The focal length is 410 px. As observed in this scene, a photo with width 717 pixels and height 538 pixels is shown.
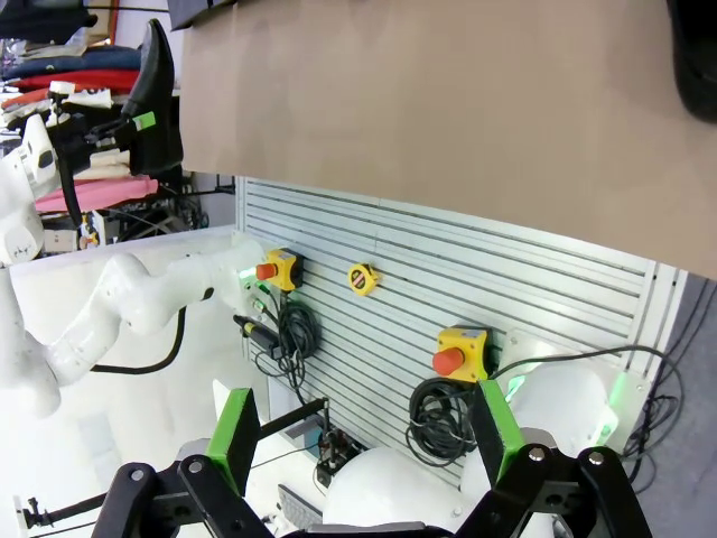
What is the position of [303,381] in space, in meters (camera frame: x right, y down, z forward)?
(-0.146, 0.271, 1.050)

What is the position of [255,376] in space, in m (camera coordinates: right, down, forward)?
(-0.647, 0.612, 2.481)

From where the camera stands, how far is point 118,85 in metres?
1.444

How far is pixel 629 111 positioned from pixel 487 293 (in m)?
0.370

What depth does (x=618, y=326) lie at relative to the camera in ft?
1.579

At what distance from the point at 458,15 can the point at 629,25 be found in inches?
8.14

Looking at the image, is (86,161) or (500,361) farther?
(500,361)

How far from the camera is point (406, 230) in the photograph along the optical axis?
717 mm

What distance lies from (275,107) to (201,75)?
341mm

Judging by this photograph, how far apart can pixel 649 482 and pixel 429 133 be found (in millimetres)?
1459

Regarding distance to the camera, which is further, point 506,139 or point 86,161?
point 86,161

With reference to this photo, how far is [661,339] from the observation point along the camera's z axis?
438mm

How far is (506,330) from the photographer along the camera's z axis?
61.3 cm

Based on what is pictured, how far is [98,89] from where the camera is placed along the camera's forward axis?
1.391 metres

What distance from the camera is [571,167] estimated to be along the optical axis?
0.372 m

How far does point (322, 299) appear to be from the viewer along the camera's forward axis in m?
0.923

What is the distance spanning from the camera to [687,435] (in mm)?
960

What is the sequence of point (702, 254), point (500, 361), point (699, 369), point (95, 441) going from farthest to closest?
point (95, 441)
point (699, 369)
point (500, 361)
point (702, 254)

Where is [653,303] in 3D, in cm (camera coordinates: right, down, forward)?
(39.3, 3.2, 44.1)

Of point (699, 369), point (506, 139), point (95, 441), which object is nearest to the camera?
point (506, 139)

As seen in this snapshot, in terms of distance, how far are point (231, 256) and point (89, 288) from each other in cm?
113.0

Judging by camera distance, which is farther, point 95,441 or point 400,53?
point 95,441

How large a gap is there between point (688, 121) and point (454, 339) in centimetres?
45.6
